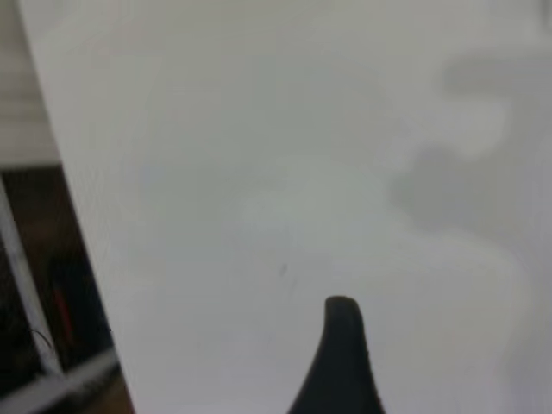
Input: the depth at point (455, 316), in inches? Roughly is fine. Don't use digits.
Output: sixteen inches
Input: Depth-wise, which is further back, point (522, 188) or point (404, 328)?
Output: point (404, 328)
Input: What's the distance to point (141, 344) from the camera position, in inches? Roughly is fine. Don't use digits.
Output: twenty-two inches
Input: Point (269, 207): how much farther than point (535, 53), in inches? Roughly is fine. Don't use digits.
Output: four inches
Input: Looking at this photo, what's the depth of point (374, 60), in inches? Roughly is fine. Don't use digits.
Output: sixteen inches
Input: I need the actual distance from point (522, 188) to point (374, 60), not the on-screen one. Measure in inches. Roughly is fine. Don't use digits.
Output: five inches
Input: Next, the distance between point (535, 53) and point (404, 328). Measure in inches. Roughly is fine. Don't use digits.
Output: nine inches
